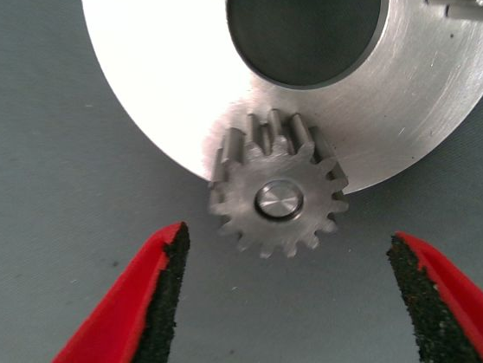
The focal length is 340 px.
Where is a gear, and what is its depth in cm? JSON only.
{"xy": [279, 183], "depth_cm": 9.6}
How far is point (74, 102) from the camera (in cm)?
11.8
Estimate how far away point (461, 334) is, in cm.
6.5
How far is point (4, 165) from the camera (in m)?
0.13
